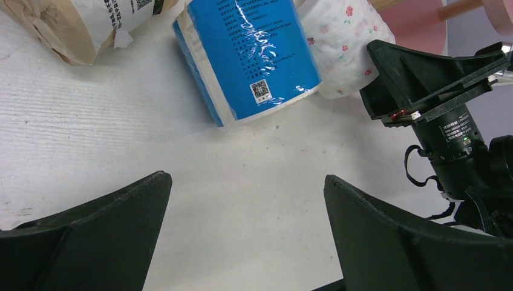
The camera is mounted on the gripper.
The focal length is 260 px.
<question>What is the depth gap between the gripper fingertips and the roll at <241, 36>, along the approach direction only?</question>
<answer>About 0.105 m along the axis.</answer>
